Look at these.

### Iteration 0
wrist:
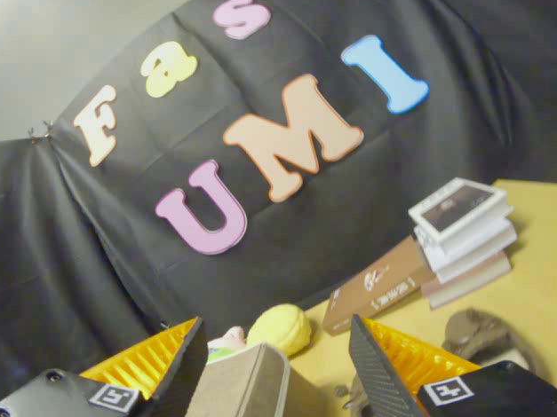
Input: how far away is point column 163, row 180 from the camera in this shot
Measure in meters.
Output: Its depth is about 1.00 meters.
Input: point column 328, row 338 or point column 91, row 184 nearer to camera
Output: The nearer one is point column 328, row 338.
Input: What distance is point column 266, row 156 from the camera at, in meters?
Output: About 0.92 meters from the camera.

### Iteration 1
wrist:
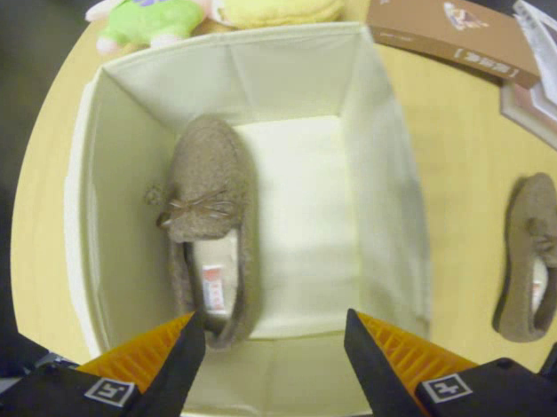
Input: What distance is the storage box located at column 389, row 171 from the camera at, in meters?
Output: Maybe 0.18 meters.
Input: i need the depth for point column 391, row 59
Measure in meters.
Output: About 0.33 meters from the camera.
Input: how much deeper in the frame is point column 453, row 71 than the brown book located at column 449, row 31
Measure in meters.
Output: 0.05 meters more distance.

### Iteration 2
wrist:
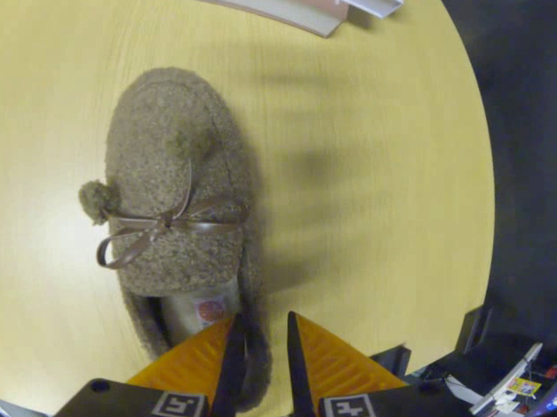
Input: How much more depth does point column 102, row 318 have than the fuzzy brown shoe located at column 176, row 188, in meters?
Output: That's about 0.06 meters.

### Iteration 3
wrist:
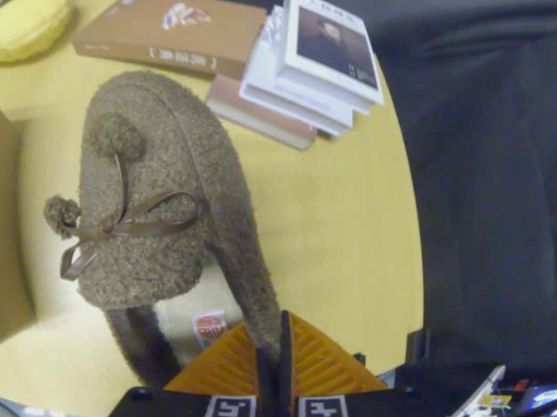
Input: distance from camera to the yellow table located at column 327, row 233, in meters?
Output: Approximately 0.42 meters.
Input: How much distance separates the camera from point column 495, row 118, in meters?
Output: The camera is 0.68 meters from point column 495, row 118.
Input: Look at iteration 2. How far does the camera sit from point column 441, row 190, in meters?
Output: Roughly 0.29 meters from the viewpoint.

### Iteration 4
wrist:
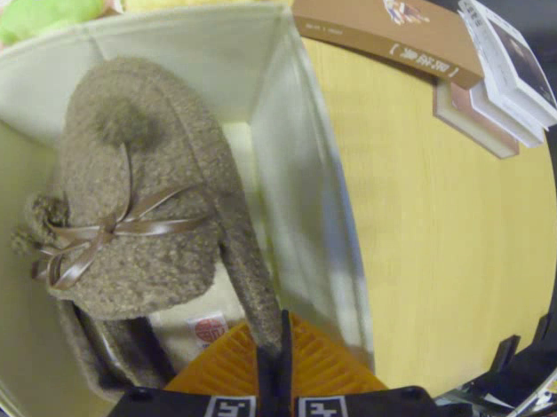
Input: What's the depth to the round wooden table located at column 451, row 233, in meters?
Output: It's 0.33 meters away.
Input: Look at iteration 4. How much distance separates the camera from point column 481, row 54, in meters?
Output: The depth is 0.30 meters.
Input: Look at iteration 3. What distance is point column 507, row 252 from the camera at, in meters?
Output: I'd estimate 0.69 meters.
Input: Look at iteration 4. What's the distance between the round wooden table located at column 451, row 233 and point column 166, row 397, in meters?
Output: ~0.37 meters
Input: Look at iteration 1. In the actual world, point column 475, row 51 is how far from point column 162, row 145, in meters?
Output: It's about 0.41 meters.
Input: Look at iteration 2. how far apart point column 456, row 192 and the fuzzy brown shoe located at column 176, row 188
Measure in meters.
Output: I'd say 0.31 meters.
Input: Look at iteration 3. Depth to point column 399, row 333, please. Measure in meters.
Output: 0.45 meters from the camera.
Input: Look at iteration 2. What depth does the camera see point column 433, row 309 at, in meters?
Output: Its depth is about 0.30 meters.
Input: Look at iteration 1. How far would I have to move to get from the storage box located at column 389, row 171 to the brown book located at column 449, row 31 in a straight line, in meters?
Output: Roughly 0.32 meters.
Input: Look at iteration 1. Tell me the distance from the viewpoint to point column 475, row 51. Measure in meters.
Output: Looks like 0.27 meters.
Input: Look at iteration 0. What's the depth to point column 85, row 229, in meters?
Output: It's roughly 1.01 meters from the lens.
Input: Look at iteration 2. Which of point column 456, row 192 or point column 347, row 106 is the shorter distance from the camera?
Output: Going with point column 347, row 106.
